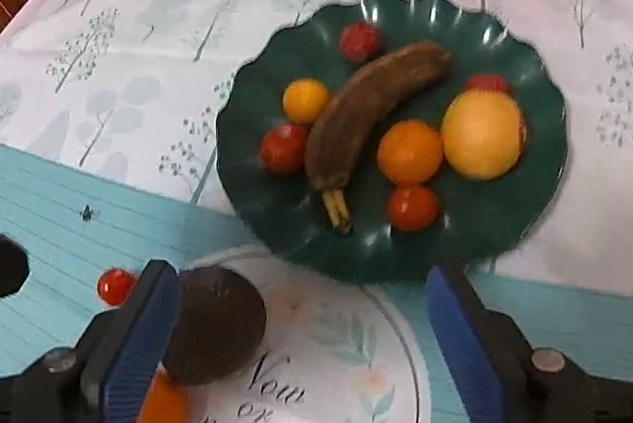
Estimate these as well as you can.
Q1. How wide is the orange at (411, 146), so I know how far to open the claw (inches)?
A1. 1.6 in

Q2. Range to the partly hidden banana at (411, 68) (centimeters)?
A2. 30.4 cm

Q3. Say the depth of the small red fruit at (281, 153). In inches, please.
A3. 11.8 in

